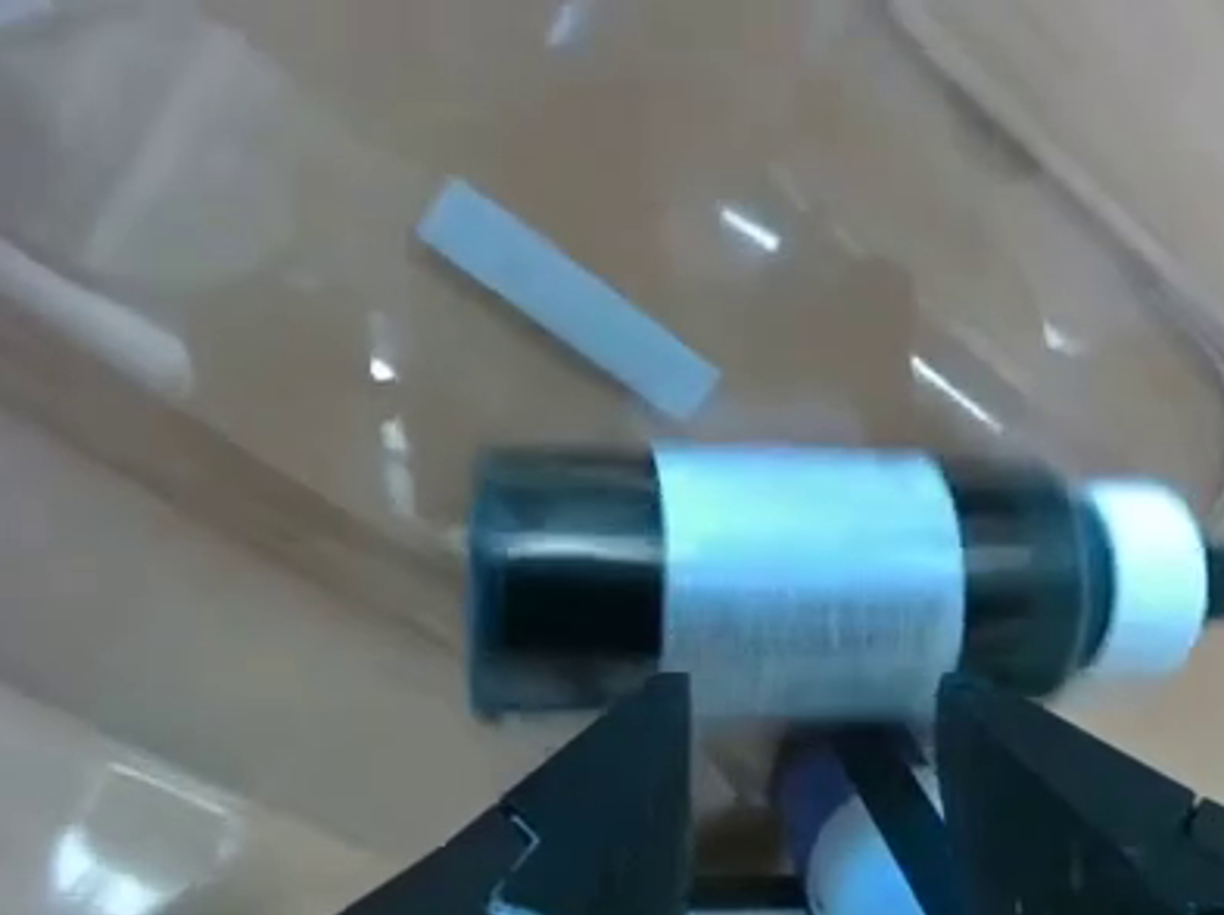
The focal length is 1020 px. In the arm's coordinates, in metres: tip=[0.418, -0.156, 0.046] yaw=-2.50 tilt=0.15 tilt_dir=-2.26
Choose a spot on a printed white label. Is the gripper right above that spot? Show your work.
Printed white label: pixel (817, 558)
Spot straight below the gripper: (797, 647)
Gap right in the picture ≈ 0.003 m
Gap up in the picture ≈ 0.010 m
Picture right, in the arm's axes = (cos(yaw), sin(yaw)) = (cos(-2.50), sin(-2.50)) = (-0.801, -0.598)
Picture up, in the arm's axes = (-sin(yaw), cos(yaw)) = (0.598, -0.801)
Move = gap right · picture right + gap up · picture up = 0.003 · (-0.801, -0.598) + 0.010 · (0.598, -0.801) = (0.004, -0.010) m
Goal = tip + move = (0.418, -0.156) + (0.004, -0.010) = (0.422, -0.166) m
Distance to move = √(0.004² + (-0.010)²) = 0.011 m
Lined up (within 0.02 m)? 0.011 < 0.02, so yes
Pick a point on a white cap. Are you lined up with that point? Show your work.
White cap: pixel (1157, 543)
Spot straight below the gripper: (797, 647)
Gap right in the picture ≈ 0.053 m
Gap up in the picture ≈ 0.009 m
Picture right, in the arm's axes = (cos(yaw), sin(yaw)) = (cos(-2.50), sin(-2.50)) = (-0.801, -0.598)
Picture up, in the arm's axes = (-sin(yaw), cos(yaw)) = (0.598, -0.801)
Move = gap right · picture right + gap up · picture up = 0.053 · (-0.801, -0.598) + 0.009 · (0.598, -0.801) = (-0.037, -0.039) m
Goal = tip + move = (0.418, -0.156) + (-0.037, -0.039) = (0.381, -0.195) m
Distance to move = √((-0.037)² + (-0.039)²) = 0.054 m
Lined up (within 0.02 m)? 0.054 ≥ 0.02, so no
